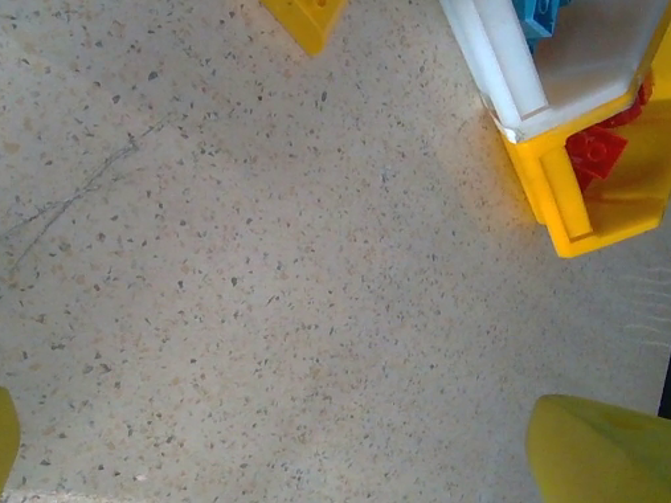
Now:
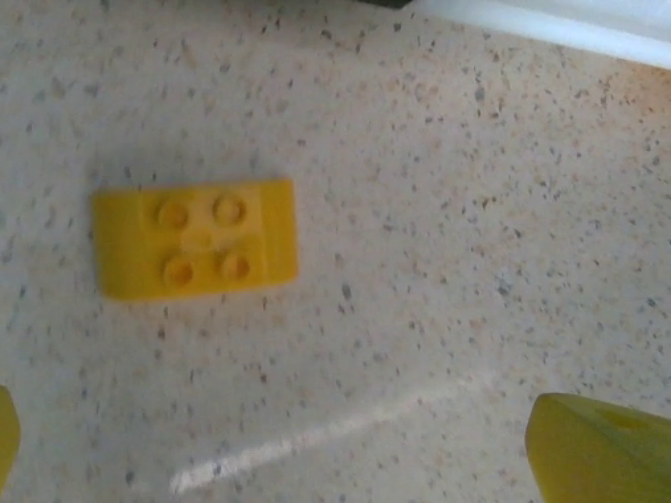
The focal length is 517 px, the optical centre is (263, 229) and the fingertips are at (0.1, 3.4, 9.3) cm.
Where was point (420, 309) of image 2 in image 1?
[347, 145]
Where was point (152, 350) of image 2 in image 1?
[221, 16]
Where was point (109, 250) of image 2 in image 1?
out of view
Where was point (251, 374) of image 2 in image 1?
[256, 89]
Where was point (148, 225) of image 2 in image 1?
out of view
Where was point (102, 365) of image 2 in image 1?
out of view
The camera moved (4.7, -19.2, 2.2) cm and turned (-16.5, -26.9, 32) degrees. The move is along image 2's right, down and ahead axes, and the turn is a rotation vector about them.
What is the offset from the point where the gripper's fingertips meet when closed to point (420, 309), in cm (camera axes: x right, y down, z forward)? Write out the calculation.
Same point in image 1: (347, 145)
Lens distortion: small
With the camera's turn undone = (347, 145) rotated by (16.5, 26.9, -32) degrees = (521, -174)
Parallax in y = -174 - 309 = -483 px
Pixels from centre = -174 - 229 = -403 px
Depth = (focal length * move down - pixels from centre * move ahead) / parallax = (517 * (-19.2) - (-403) * 2.2) / (-483) = (-9926.4 - (-886.6)) / (-483) = -9039.8 / (-483) = 18.7 cm
Right of the camera = (x - centre x) * depth / focal length = (420 - 263) * 18.7 / 517 = 5.7 cm
Down from the camera = (y - centre y) * depth / focal length = (309 - 229) * 18.7 / 517 = 2.9 cm
Offset = (right, down, depth) - fingertips = (5.7, 2.9, 18.7) - (0.1, 3.4, 9.3) = (5.6, -0.5, 9.4) cm
Would closing now pinch that exact spot? no
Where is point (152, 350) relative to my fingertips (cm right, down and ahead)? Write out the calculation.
Same point in image 1: (221, 16)
Lens distortion: small
With the camera's turn undone = (221, 16) rotated by (16.5, 26.9, -32) degrees = (295, -191)
Parallax in y = -191 - 350 = -541 px
Pixels from centre = -191 - 229 = -420 px
Depth = (focal length * move down - pixels from centre * move ahead) / parallax = (517 * (-19.2) - (-420) * 2.2) / (-541) = (-9926.4 - (-924)) / (-541) = -9002.4 / (-541) = 16.6 cm
Right of the camera = (x - centre x) * depth / focal length = (152 - 263) * 16.6 / 517 = -3.6 cm
Down from the camera = (y - centre y) * depth / focal length = (350 - 229) * 16.6 / 517 = 3.9 cm
Offset = (right, down, depth) - fingertips = (-3.6, 3.9, 16.6) - (0.1, 3.4, 9.3) = (-3.7, 0.5, 7.3) cm
Would closing now pinch that exact spot? no
